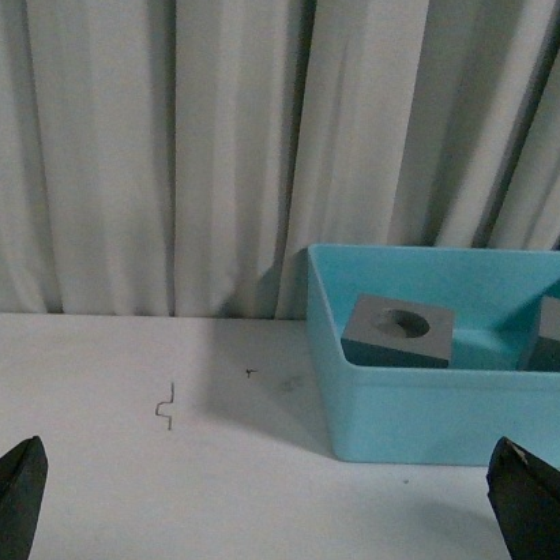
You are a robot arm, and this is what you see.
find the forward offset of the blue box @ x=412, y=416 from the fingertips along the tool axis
It's 252 millimetres.

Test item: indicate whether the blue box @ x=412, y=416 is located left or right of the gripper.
right

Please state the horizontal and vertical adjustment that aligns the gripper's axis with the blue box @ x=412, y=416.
Move the gripper 151 millimetres right and 198 millimetres down.

